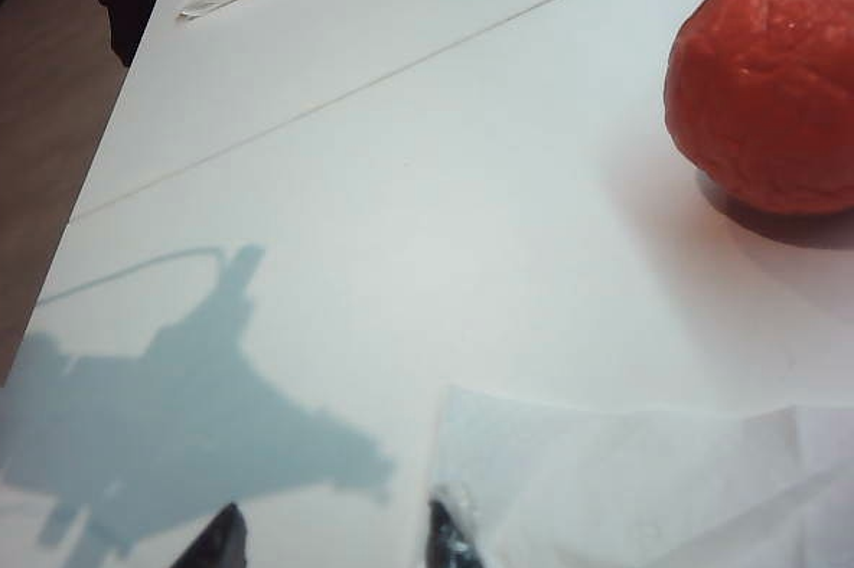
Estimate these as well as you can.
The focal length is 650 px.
<question>How far away from the fingertips is the tissue at (636, 492) in mm?</question>
<answer>approximately 101 mm</answer>
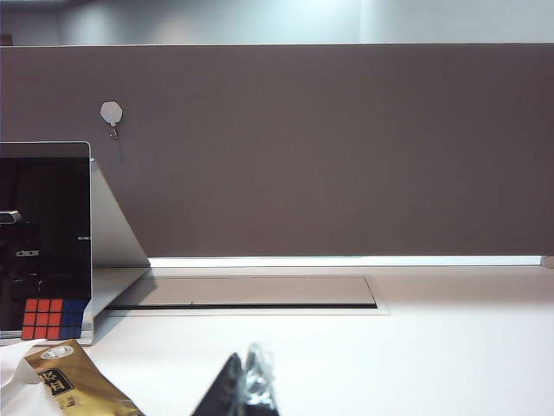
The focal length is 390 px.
<question>How far away from the fingertips is the tissue box at (19, 386) in mm?</question>
<answer>approximately 272 mm</answer>
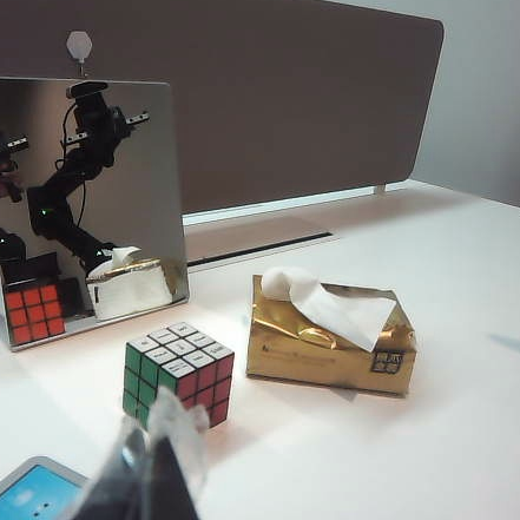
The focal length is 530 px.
<question>How far away from the fingertips is the tissue box at (330, 344) in mm?</question>
<answer>approximately 362 mm</answer>
